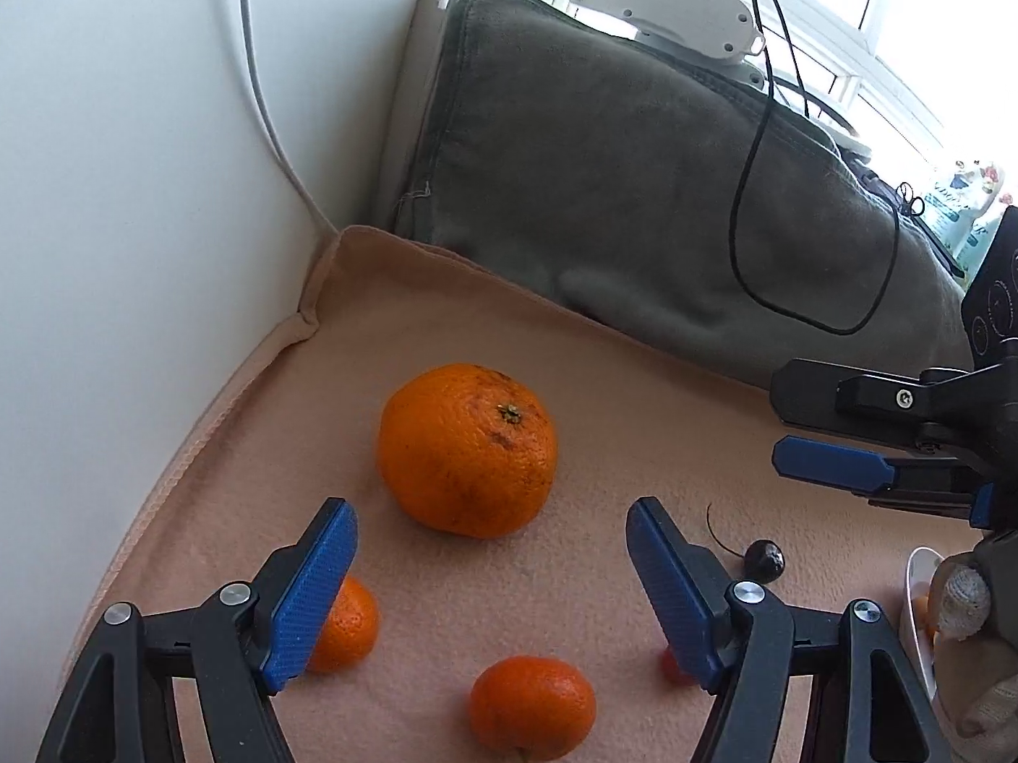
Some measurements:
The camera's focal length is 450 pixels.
- the large orange at (466, 446) to the peach cloth at (390, 759) straight line (centimetres): 11.5
- the large orange at (466, 446) - width (centimetres): 6.8
